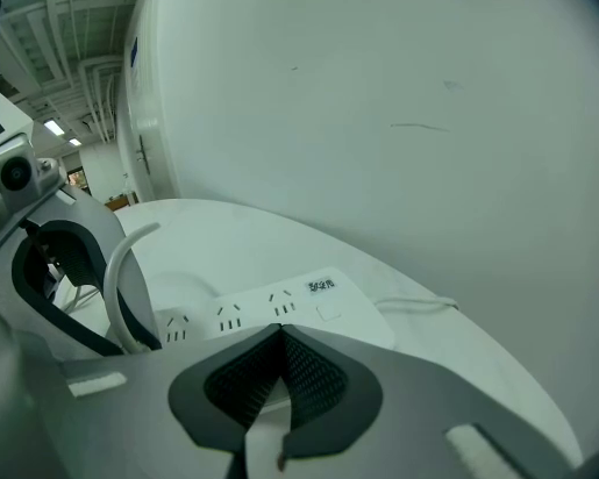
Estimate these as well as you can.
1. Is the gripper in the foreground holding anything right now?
Yes, it has a slim white object between its fingers.
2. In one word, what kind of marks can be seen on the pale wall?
Scuffs
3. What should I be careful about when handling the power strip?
Keep it away from water
4. How far does the power strip near x=265, y=302 lie from the point of view of this shot (inches)?
5.4 in
